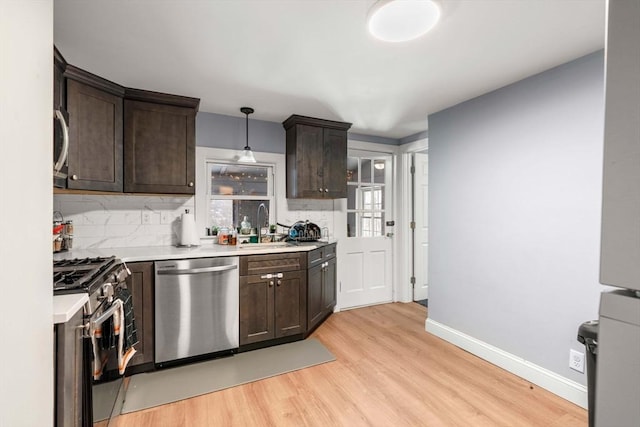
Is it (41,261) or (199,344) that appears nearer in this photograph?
(41,261)

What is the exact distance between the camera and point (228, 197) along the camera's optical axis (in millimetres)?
3396

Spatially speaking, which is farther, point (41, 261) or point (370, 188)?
point (370, 188)

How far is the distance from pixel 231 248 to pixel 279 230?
0.79m

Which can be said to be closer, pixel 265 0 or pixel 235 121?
pixel 265 0

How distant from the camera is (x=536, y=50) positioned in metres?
2.00

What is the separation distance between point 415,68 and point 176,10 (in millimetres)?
1589

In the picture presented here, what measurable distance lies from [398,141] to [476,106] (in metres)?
1.62

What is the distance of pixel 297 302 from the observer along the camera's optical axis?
3033mm

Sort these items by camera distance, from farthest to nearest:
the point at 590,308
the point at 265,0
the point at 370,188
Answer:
the point at 370,188
the point at 590,308
the point at 265,0

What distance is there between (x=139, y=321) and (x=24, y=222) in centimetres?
201

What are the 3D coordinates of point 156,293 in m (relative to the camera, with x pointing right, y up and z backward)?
(-1.31, -0.64, -2.46)

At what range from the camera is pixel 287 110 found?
10.4 ft

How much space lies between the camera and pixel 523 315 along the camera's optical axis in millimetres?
2430

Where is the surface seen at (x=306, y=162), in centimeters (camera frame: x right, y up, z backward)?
(-15, 57, -346)

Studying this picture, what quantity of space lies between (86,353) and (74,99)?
1.84 m

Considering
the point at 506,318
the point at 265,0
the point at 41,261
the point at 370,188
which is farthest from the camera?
the point at 370,188

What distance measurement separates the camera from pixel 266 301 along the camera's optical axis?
9.44 feet

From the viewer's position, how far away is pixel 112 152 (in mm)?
2525

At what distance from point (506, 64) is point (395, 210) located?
2.38 meters

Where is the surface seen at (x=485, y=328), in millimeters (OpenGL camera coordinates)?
(1463, -1017, -2717)

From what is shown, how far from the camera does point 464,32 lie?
5.91 feet

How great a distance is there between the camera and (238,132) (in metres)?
3.43
